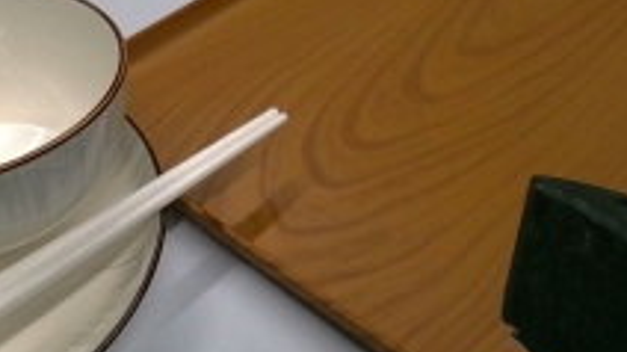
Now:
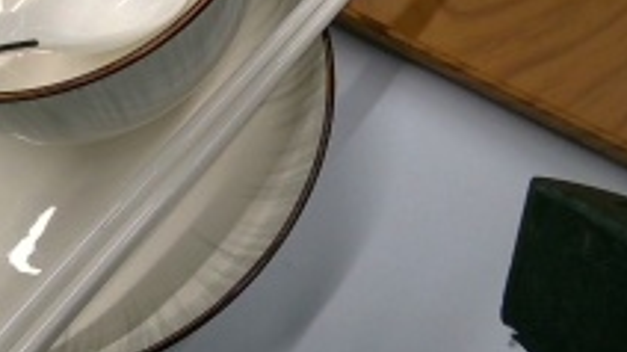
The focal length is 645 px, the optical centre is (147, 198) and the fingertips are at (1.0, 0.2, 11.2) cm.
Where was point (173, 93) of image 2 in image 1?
[14, 231]
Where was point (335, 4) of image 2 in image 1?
[181, 185]
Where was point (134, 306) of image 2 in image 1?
out of view
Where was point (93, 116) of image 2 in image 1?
out of view
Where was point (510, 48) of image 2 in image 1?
[324, 263]
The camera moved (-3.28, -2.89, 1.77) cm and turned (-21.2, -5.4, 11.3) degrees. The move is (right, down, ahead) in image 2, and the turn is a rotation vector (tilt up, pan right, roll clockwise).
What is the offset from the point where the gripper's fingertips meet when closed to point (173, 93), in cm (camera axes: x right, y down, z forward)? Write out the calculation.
Match in image 1: (14, 231)
Lens distortion: small
Corrected for the turn = (14, 231) rotated by (21.2, 5.4, -11.3) degrees = (57, 9)
Shift in x = 57 − 173 = -116 px
Pixels from centre = 57 − 147 = -90 px
Depth = (focal length × move right − pixels from centre × move ahead) / shift = (645 × (-3.28) − (-90) × 1.77) / (-116) = (-2115.6 − (-159.3)) / (-116) = -1956.3 / (-116) = 16.9 cm
Right of the camera = (x − centre x) × depth / focal length = (173 − 147) × 16.9 / 645 = 0.7 cm
Down from the camera = (y − centre y) × depth / focal length = (93 − 198) × 16.9 / 645 = -2.8 cm
From the fingertips = (right, down, depth) − fingertips = (0.7, -2.8, 16.9) − (1.0, 0.2, 11.2) = (-0.3, -3.0, 5.7) cm
Between the fingers? no
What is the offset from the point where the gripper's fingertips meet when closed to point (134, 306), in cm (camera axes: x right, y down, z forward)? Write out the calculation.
Match in image 1: out of view, so can't triangulate
Depth by eye ≈ 18.9 cm
Right of the camera = (x − centre x) × depth / focal length = (134 − 147) × 18.9 / 645 = -0.4 cm
Down from the camera = (y − centre y) × depth / focal length = (306 − 198) × 18.9 / 645 = 3.2 cm
From the fingertips = (right, down, depth) − fingertips = (-0.4, 3.2, 18.9) − (1.0, 0.2, 11.2) = (-1.4, 3.0, 7.7) cm
Between the fingers? no
